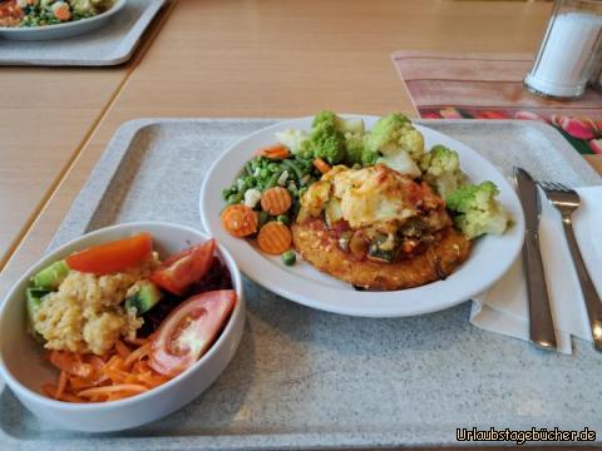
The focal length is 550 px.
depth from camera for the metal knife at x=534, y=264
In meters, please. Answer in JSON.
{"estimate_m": 0.448}
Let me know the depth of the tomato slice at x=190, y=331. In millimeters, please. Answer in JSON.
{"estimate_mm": 352}
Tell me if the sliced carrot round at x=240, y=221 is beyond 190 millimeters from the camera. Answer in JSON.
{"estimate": true}
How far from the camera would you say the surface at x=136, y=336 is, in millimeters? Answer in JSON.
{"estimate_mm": 358}
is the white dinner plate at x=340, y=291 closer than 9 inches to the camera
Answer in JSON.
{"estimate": false}
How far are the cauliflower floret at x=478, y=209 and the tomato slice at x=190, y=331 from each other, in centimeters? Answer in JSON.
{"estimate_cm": 24.6}
